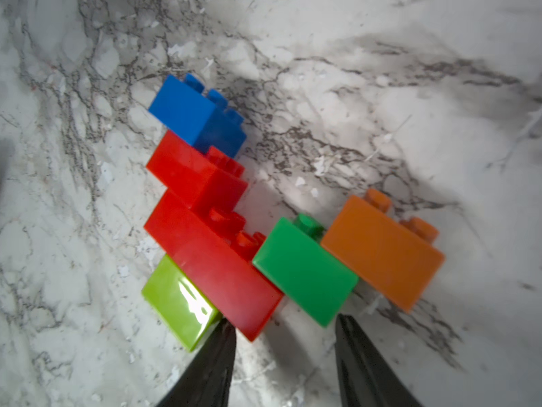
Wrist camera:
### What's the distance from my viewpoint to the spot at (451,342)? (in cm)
Looks like 8.5cm.

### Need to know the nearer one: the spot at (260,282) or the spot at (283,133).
The spot at (260,282) sits closer.

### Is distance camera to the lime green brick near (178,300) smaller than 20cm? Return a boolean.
True

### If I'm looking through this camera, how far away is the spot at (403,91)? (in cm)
About 10.1cm.

